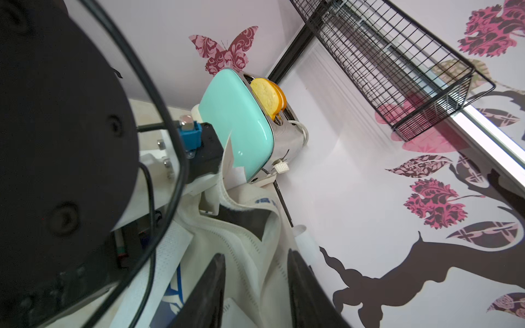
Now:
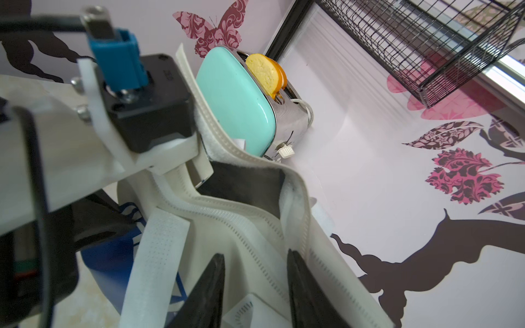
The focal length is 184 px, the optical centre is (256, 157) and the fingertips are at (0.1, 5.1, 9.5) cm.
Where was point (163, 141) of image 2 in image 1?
[202, 176]
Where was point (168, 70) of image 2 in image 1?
[210, 135]
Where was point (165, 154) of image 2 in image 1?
[201, 183]
